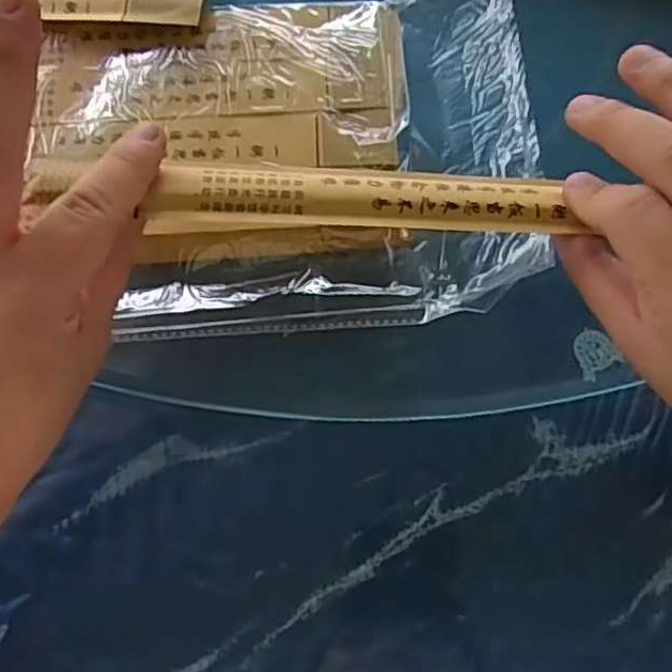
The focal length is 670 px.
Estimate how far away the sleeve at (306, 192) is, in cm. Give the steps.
Edges: (27, 184), (567, 206)
True span ≈ 20.8 cm
Span in the image = √((567 − 27)² + (206 − 184)²) = 540 px
Depth = focal length × true span / span in the image = 670 × 20.8 / 540 = 25.8 cm
